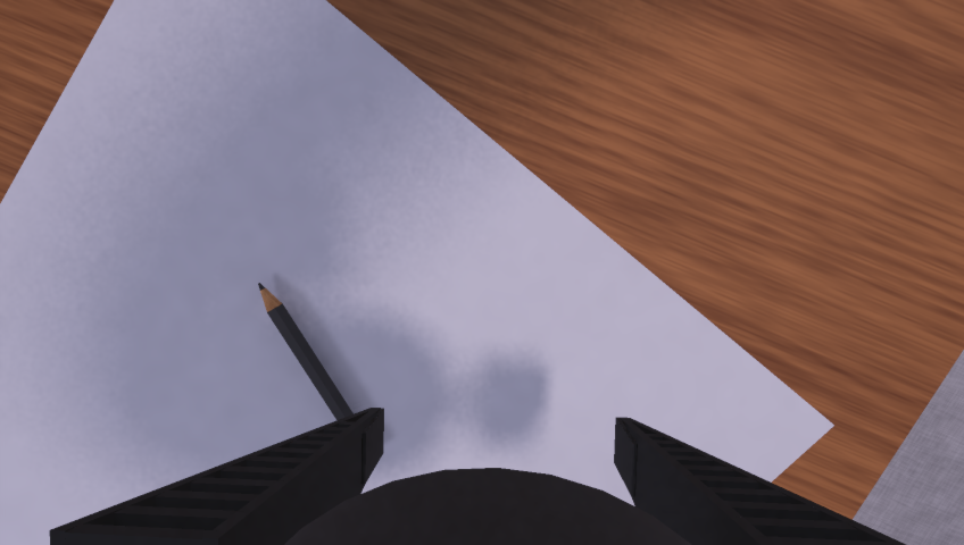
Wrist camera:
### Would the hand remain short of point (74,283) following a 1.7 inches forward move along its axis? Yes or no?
yes

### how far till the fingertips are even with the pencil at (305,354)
Something like 6.3 centimetres.

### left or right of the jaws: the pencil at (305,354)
Left.

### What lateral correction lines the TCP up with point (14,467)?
Maybe 25.8 centimetres left.

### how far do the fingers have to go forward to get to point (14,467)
8.9 centimetres more.

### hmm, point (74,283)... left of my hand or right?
Left, I think.

